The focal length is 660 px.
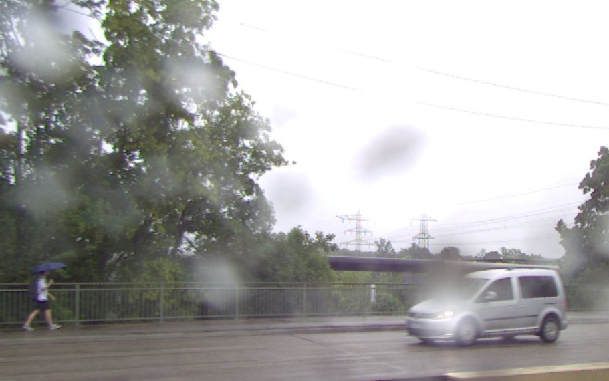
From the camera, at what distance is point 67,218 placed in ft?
73.7

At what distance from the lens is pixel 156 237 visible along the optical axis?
82.2ft

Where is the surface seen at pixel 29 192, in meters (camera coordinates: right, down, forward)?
(-9.06, 0.16, 23.19)

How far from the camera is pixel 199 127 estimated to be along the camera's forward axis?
84.2 ft

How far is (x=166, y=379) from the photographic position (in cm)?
914

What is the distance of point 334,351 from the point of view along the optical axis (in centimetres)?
1267

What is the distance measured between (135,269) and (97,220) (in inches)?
82.7

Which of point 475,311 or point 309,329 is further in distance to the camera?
point 309,329

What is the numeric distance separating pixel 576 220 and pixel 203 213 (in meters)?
29.0

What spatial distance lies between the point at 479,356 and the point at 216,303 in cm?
1587

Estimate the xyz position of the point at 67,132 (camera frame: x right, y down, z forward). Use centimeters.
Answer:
(-844, -191, 2526)

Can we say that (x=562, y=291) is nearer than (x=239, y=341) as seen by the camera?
No

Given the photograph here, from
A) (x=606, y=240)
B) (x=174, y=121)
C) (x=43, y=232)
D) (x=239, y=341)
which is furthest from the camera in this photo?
(x=606, y=240)

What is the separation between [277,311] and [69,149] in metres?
9.87

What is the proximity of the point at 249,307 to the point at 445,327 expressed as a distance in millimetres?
9187

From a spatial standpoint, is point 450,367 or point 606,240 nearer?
point 450,367

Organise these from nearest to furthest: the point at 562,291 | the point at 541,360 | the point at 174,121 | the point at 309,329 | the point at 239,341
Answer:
the point at 541,360 < the point at 239,341 < the point at 562,291 < the point at 309,329 < the point at 174,121

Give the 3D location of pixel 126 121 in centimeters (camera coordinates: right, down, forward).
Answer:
(-630, -227, 2497)

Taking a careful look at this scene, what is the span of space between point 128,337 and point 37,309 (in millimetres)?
5673

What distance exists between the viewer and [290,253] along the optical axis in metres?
24.6

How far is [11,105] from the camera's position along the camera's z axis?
68.3ft

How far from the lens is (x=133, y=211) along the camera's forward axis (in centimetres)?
2518

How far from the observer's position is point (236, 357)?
11.9 m
